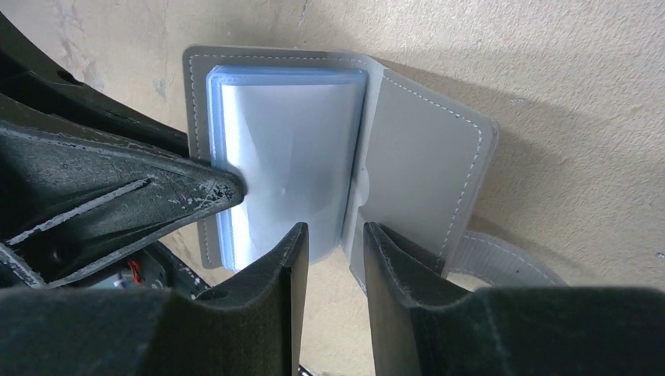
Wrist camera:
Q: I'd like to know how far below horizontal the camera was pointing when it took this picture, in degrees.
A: 47
